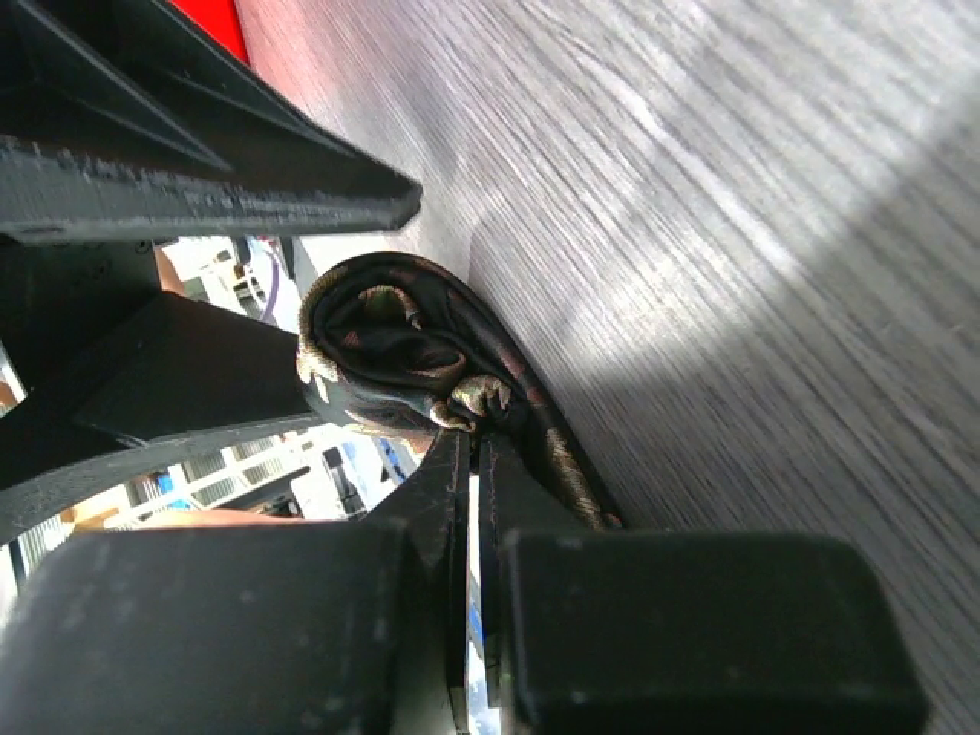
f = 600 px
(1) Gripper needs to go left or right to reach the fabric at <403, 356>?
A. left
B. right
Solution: A.
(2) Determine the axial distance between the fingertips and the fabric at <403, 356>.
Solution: 0.011 metres
